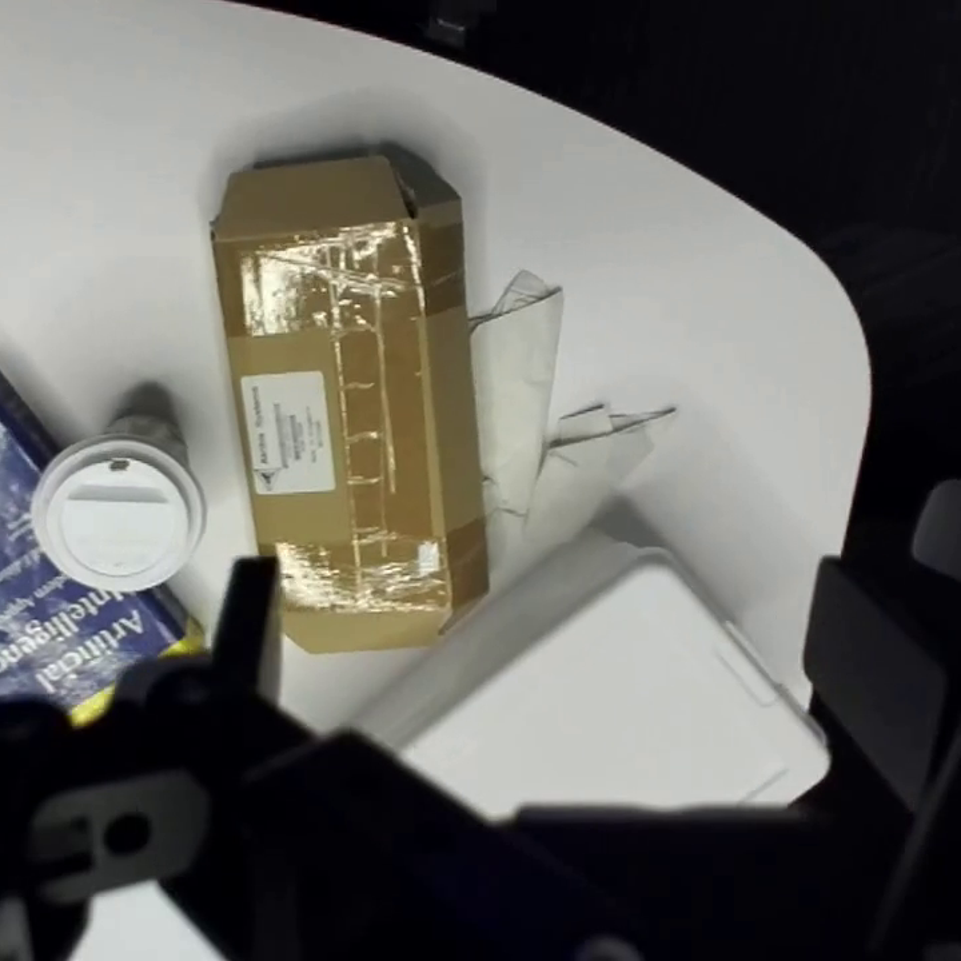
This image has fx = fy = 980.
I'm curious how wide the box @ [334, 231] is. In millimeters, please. Just about 142 millimeters.
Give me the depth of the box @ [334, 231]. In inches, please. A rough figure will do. It's about 22 inches away.
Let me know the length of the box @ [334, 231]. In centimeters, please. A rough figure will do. About 30 centimeters, I think.
